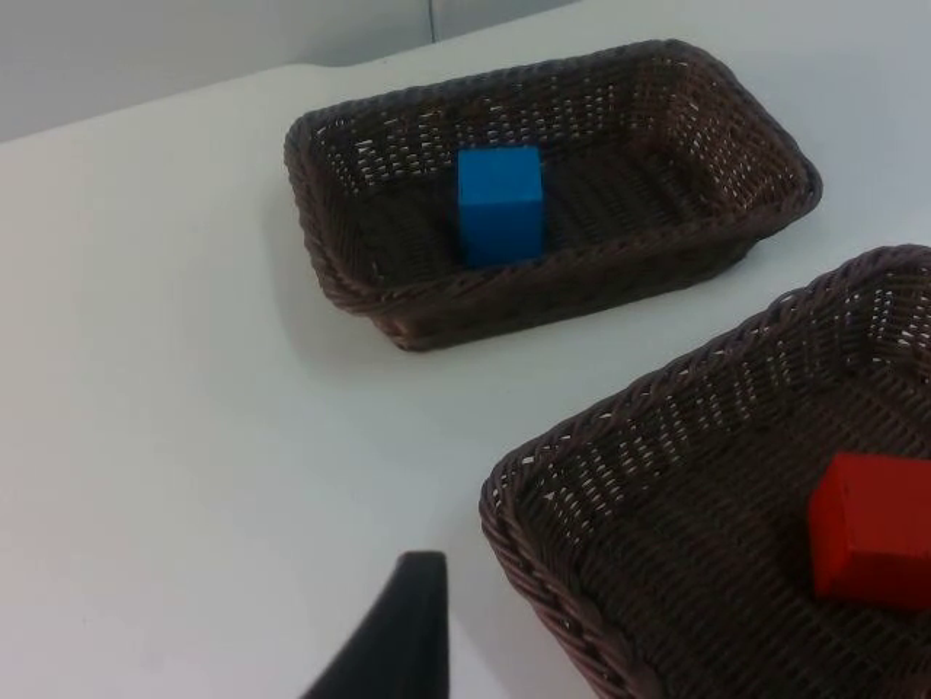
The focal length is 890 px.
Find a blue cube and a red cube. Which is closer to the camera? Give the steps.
Blue cube: pixel (501, 204), depth: about 51.5 cm
Red cube: pixel (870, 527), depth: about 37.5 cm
Comparison: 37.5 < 51.5
Closer to the camera: red cube
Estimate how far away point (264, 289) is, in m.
0.57
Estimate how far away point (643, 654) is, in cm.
39.7
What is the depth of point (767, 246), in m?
0.58
